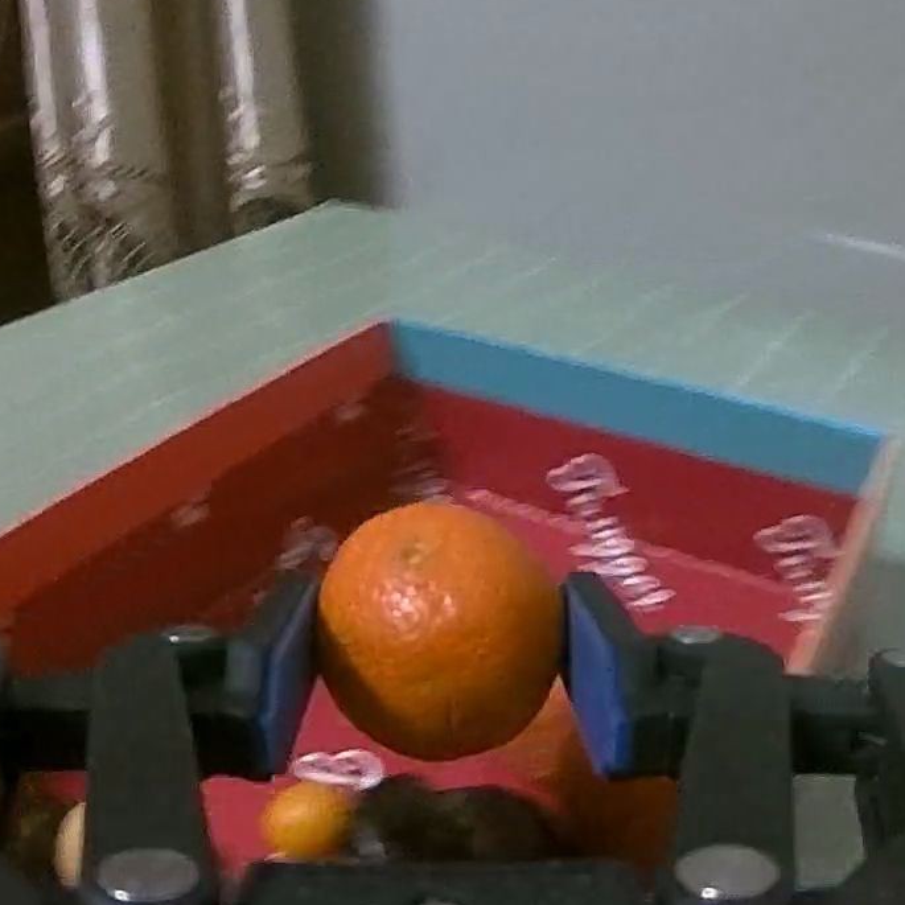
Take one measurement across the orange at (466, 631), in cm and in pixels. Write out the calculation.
True span ~ 3.1 cm
Opposite edges: (316, 625), (561, 636)
Span in the image = sqrt((561 - 316)**2 + (636 - 625)**2) = 245 px
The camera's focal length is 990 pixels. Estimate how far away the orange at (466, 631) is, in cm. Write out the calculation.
Distance = focal length * true span / span in the image = 990 * 3.1 / 245 = 12.5 cm
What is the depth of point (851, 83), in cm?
46.4
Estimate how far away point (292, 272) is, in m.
0.557
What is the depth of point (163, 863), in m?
0.059
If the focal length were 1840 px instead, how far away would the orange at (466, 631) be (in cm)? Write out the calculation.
Distance = focal length * true span / span in the image = 1840 * 3.1 / 245 = 23.3 cm
